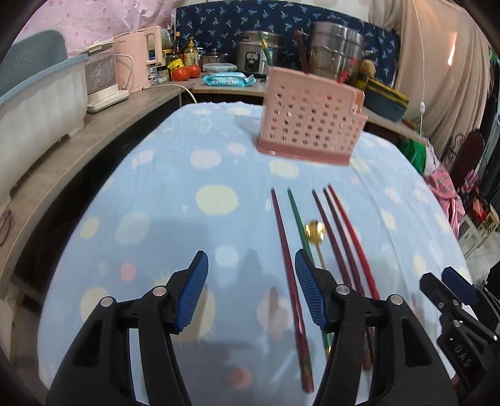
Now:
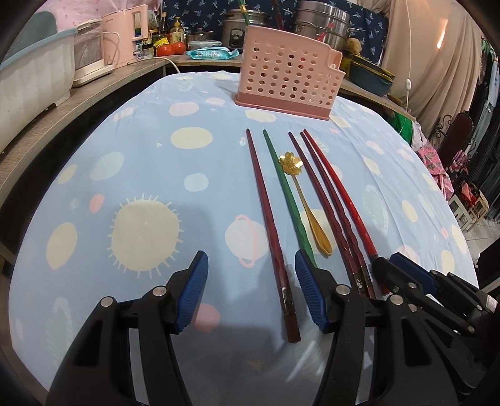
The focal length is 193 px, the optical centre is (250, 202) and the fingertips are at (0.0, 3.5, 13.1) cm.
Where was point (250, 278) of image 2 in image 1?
[277, 348]
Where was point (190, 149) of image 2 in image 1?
[216, 215]
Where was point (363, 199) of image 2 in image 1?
[378, 262]
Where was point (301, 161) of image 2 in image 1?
[324, 227]
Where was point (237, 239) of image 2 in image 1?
[267, 316]
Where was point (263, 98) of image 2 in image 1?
[286, 146]
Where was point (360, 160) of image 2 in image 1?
[378, 215]
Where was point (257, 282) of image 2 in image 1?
[282, 350]
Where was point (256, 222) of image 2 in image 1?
[283, 299]
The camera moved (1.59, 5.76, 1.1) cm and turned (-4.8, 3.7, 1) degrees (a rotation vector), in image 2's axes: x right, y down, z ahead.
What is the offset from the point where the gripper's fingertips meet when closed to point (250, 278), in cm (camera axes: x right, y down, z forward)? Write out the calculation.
Match in image 1: (277, 348)
Lens distortion: too large to triangulate
Estimated depth: about 12.5 cm
Right of the camera: about 0.0 cm
Down from the camera: about 5.2 cm
From the fingertips = (right, down, depth) - fingertips = (0.0, 5.2, 12.5) - (0.0, 3.5, 13.1) = (0.0, 1.7, -0.6) cm
Between the fingers? maybe
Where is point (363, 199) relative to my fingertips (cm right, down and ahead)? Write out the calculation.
Match in image 1: (378, 262)
Lens distortion: too large to triangulate
Estimated depth: about 19.3 cm
Right of the camera: about 13.0 cm
Down from the camera: about -0.4 cm
From the fingertips = (right, down, depth) - fingertips = (13.0, -0.4, 19.3) - (0.0, 3.5, 13.1) = (13.0, -3.9, 6.2) cm
Between the fingers? no
